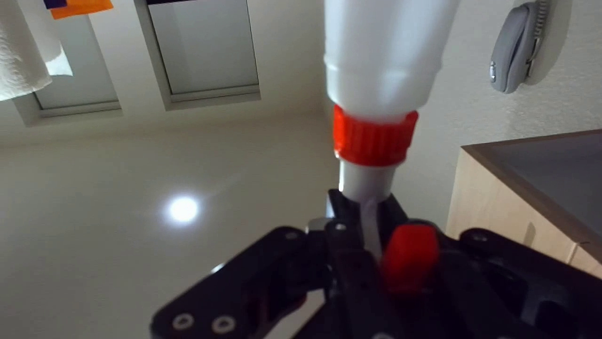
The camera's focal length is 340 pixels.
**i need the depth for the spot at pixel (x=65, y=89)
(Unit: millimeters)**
4507 mm

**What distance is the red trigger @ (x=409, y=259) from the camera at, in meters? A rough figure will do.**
0.11 m

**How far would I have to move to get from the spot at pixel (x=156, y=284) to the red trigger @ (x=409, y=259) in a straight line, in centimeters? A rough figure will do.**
289 cm

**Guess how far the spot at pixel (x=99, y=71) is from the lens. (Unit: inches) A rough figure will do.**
172 in

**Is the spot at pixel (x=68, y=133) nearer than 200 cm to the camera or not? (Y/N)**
N

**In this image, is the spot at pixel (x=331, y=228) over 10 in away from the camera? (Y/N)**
N

